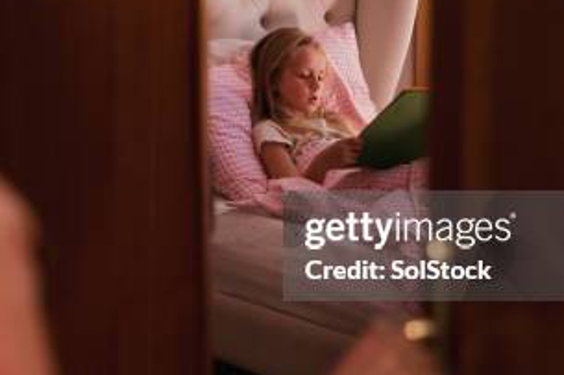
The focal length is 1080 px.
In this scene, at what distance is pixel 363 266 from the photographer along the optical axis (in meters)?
2.14

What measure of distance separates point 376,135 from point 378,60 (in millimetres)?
1039

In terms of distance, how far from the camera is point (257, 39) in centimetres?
315

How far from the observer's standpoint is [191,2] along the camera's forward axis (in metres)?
1.06

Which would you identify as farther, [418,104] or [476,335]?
[418,104]

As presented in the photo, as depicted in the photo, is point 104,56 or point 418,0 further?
point 418,0

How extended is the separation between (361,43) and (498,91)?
2.64 m

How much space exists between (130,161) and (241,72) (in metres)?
1.90

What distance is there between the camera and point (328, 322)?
7.42 ft

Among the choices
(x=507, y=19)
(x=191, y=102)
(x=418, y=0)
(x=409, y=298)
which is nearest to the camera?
(x=507, y=19)

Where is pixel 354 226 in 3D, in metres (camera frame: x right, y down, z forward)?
(0.14, 0.08, 2.17)

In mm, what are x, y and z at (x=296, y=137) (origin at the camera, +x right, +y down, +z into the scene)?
(39, -132, 2863)

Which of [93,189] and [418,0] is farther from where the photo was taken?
[418,0]

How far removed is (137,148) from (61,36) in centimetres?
13

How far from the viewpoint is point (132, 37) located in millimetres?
1019

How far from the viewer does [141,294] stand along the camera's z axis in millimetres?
1069

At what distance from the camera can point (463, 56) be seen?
2.98 ft

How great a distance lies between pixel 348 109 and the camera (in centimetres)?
316

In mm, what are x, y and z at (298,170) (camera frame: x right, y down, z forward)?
(41, -43, 2761)

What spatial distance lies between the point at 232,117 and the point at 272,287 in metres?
0.60

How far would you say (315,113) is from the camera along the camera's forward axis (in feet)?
9.69

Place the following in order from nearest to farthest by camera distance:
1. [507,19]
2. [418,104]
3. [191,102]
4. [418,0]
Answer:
[507,19] < [191,102] < [418,104] < [418,0]

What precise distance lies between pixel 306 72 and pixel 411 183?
0.51 m
